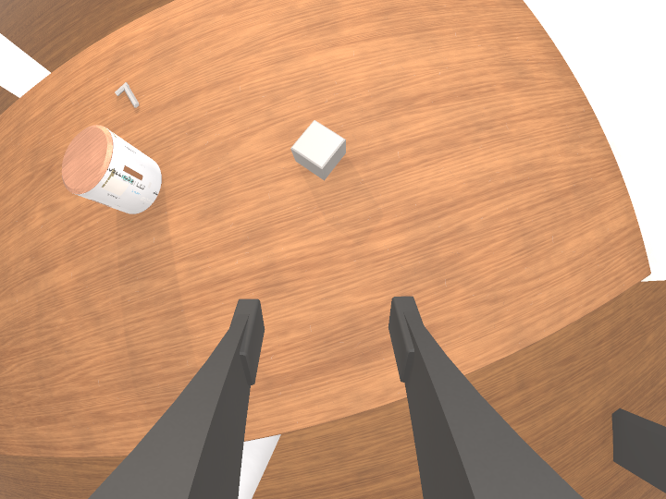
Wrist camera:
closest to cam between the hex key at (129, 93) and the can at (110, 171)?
The can
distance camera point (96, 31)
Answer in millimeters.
1293 mm
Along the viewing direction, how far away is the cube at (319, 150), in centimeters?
32.6 cm
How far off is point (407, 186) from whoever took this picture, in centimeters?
35.9 cm
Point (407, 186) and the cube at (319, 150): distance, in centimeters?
10.4 cm
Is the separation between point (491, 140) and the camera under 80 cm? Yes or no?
Yes
